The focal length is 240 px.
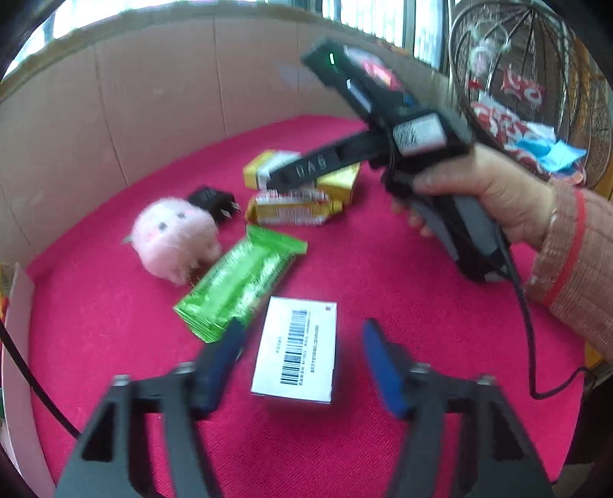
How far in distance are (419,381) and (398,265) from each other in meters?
0.115

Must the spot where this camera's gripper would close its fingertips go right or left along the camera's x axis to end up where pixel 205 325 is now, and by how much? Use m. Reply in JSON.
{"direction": "left", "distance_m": 0.057}

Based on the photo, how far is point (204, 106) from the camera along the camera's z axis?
12.14 inches

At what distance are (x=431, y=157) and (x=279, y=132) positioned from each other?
350mm

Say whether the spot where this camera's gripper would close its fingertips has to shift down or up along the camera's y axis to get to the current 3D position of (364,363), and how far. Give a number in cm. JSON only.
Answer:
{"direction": "down", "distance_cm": 2.4}

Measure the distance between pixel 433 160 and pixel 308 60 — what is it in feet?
0.361

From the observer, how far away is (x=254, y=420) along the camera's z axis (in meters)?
0.099

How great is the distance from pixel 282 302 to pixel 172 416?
0.242ft

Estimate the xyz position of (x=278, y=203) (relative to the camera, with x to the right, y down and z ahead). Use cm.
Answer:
(-2.1, -4.7, 19.0)

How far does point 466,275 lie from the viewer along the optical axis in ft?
0.507

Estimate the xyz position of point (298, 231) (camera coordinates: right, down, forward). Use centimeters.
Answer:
(-0.4, -2.4, 19.7)

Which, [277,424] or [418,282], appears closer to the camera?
[277,424]

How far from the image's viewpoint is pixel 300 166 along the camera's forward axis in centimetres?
15.0

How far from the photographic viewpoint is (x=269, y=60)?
334mm

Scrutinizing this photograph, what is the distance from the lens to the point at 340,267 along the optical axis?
0.559 ft

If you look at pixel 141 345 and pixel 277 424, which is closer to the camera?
pixel 277 424

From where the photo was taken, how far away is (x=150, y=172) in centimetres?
30.0

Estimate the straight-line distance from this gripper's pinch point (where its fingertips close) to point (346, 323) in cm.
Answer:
2.8

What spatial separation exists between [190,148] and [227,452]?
40.9 cm

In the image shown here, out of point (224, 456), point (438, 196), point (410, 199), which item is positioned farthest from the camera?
point (410, 199)

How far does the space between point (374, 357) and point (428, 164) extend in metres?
0.109

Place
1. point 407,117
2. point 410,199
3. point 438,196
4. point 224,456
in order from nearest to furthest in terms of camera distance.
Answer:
1. point 224,456
2. point 407,117
3. point 438,196
4. point 410,199

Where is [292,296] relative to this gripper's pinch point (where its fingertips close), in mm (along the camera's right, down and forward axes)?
(-7, -11, 23)

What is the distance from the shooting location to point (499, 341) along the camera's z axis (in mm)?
120

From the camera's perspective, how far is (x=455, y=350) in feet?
0.397

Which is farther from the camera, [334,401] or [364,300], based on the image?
[364,300]

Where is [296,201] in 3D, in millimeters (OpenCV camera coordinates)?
(-6, -48, 190)
